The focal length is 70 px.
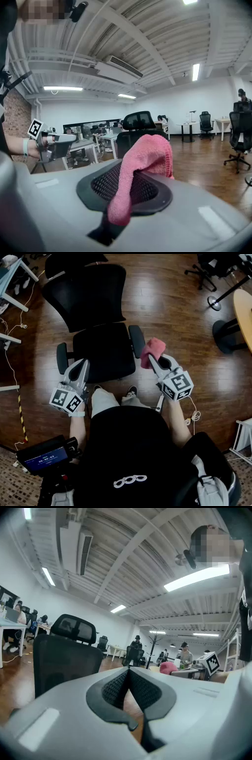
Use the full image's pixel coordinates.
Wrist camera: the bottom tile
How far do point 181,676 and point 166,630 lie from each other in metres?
5.585

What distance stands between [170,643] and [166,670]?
578.4 centimetres

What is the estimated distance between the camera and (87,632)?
1.824ft

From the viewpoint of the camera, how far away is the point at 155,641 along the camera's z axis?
6.649ft

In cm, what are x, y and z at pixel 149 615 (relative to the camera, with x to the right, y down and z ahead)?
(128.9, -102.0, 393.1)

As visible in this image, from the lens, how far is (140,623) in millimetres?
5089

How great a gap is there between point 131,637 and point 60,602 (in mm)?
4530

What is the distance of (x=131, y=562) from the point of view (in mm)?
1345

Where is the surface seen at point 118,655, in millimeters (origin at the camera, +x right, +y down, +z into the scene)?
(-489, 1403, 4655)

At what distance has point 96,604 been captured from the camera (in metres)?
3.747

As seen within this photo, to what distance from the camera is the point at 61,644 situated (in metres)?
0.422

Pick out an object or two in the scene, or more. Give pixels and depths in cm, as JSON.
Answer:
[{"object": "backrest", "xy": [65, 659], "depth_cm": 41.9}]

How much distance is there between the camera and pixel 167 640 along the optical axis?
521.6cm

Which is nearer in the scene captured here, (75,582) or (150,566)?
(150,566)

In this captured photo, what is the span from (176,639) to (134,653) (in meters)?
4.250

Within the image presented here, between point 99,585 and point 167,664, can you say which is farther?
point 99,585

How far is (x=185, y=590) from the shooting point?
1.405m

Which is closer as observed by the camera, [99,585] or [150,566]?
[150,566]
